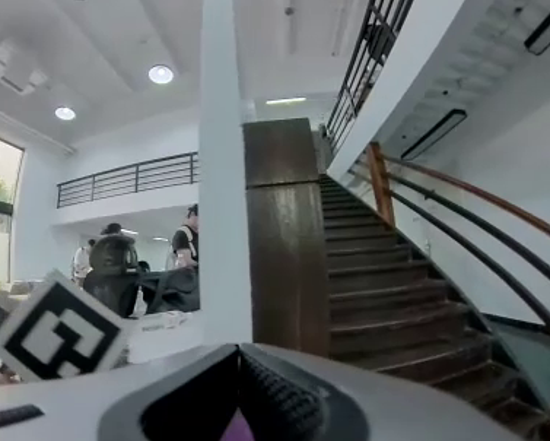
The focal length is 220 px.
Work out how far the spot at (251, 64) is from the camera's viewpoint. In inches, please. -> ~190.9 in
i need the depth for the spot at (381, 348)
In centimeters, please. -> ~106.1 cm
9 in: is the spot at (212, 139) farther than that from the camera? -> yep
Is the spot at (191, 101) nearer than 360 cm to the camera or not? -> nope
